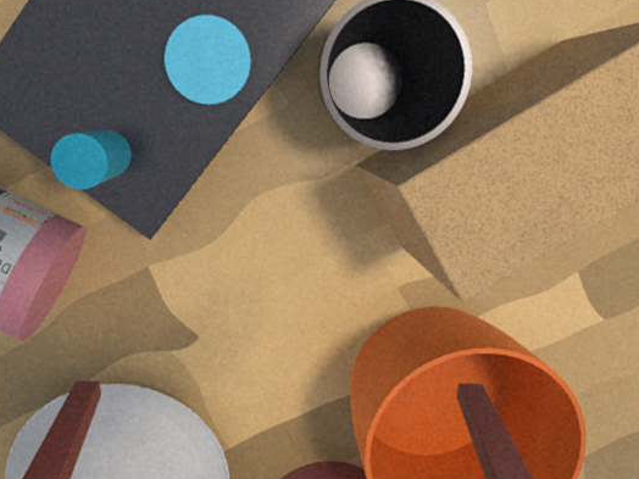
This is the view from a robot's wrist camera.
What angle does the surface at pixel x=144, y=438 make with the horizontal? About 0 degrees.
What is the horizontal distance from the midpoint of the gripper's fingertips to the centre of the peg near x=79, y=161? About 3.9 in.
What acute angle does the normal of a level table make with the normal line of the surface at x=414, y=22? About 84 degrees.
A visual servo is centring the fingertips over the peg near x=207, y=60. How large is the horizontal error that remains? About 4.1 in.
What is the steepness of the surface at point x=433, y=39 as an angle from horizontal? About 84 degrees.
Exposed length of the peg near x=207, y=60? About 0.4 in.
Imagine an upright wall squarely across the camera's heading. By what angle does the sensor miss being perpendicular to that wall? About 14 degrees.
